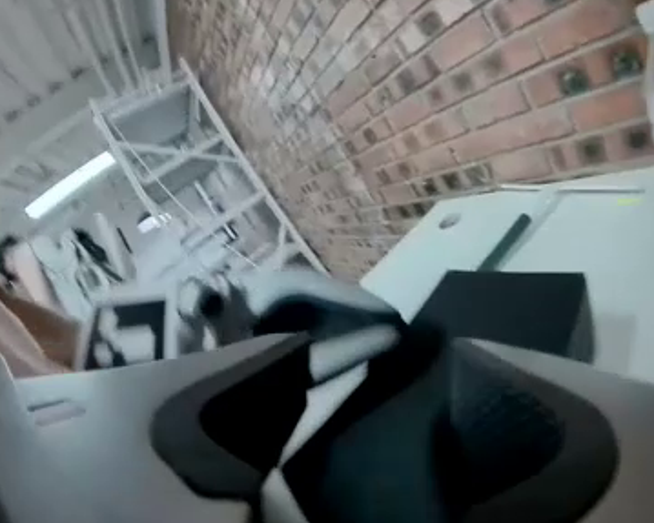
Compute the depth of the spot at pixel (439, 199) in camera coordinates. 61.6 cm
camera to the spot at pixel (279, 13) distance pls 56.5 cm
In this picture, how far from the camera is the spot at pixel (235, 235)? 269.4 cm
Any idea how far the spot at pixel (547, 212) is from the spot at pixel (439, 199)? 31.4 cm
Of the spot at pixel (398, 248) and the spot at pixel (547, 212), which is a longer way from the camera? The spot at pixel (398, 248)
i need the depth for the spot at pixel (215, 99) 140.3 cm
Camera-to-spot at pixel (237, 148) range? 148.3 cm
